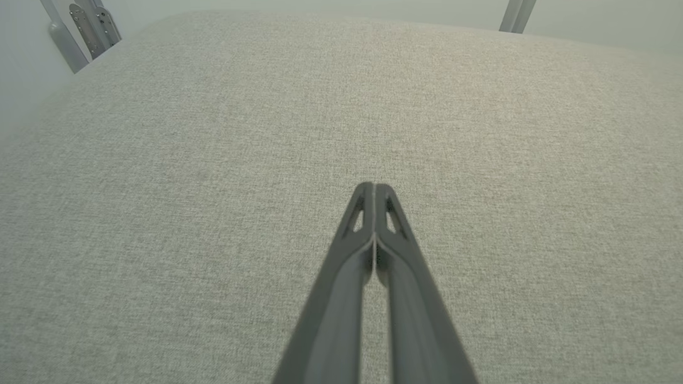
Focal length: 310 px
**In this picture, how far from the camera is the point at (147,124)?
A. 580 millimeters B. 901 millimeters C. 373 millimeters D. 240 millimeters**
D

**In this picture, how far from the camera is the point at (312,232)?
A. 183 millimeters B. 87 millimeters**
A

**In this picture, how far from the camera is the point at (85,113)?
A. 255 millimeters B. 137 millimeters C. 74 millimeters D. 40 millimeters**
A

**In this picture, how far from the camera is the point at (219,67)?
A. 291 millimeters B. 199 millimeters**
A

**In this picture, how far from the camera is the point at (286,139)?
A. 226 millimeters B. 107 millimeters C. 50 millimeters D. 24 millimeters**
A

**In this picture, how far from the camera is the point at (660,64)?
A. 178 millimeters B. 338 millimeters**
B

